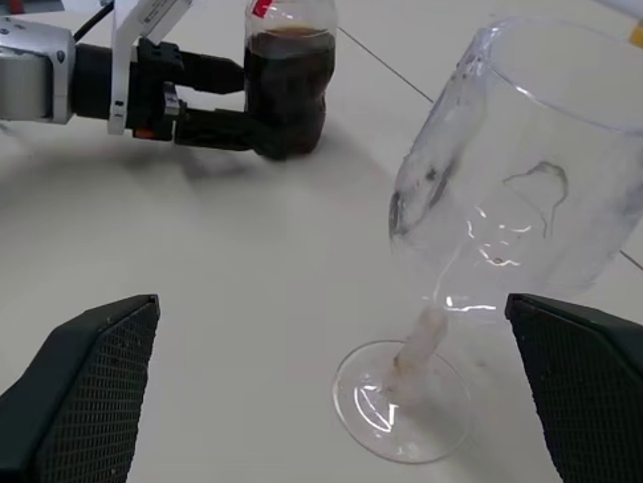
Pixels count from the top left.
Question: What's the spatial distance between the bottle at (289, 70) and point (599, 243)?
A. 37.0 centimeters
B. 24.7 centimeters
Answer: B. 24.7 centimeters

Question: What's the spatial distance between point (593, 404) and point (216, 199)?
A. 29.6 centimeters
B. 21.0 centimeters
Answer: A. 29.6 centimeters

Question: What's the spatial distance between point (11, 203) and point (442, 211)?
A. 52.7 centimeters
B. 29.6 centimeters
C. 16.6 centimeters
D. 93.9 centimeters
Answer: B. 29.6 centimeters

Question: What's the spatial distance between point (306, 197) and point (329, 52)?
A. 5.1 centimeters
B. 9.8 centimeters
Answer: B. 9.8 centimeters

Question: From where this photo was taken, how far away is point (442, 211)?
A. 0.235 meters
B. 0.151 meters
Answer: B. 0.151 meters

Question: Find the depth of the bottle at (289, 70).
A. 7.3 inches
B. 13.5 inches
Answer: B. 13.5 inches

